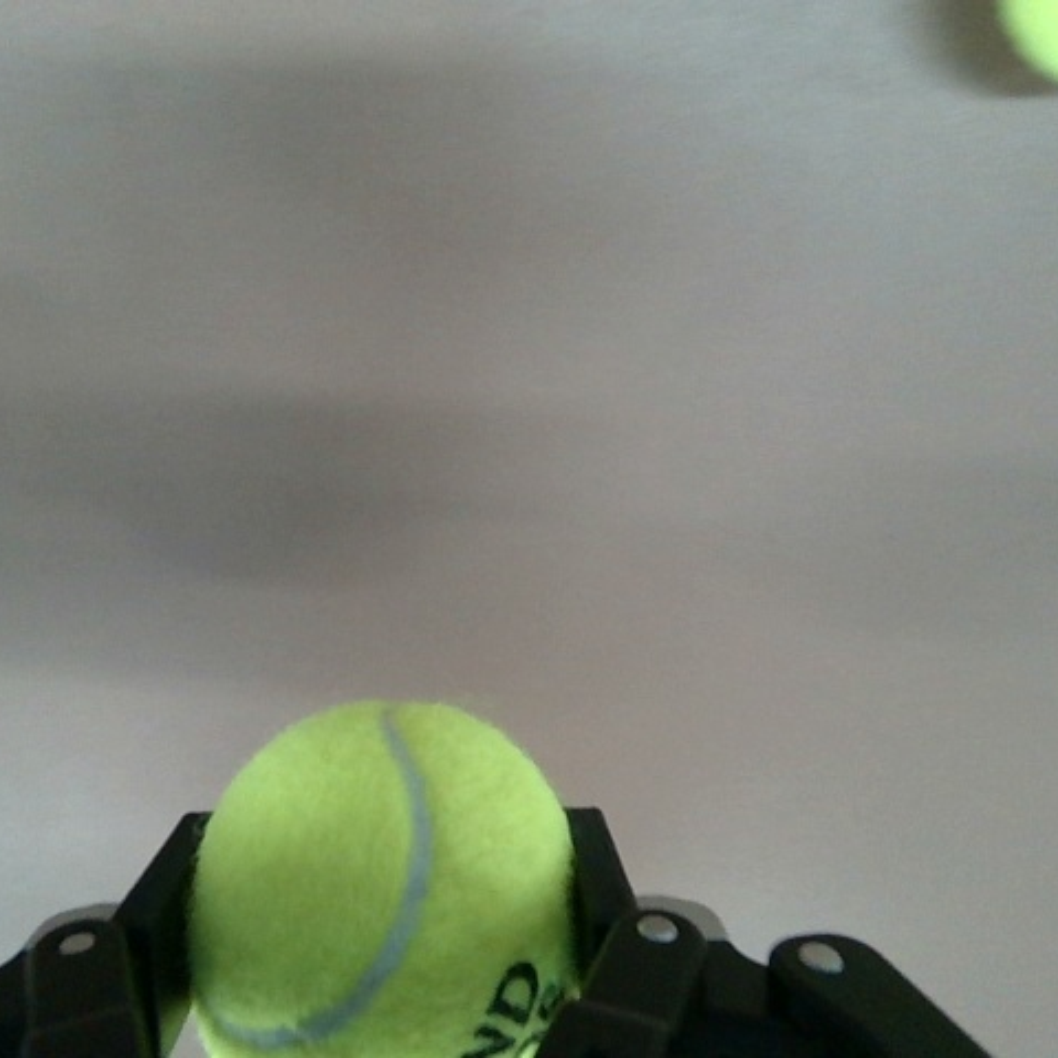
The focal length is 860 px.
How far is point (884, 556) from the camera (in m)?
0.302
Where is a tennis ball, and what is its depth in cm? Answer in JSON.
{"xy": [382, 891], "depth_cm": 11.2}
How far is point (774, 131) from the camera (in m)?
0.243
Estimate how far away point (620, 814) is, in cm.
37.8
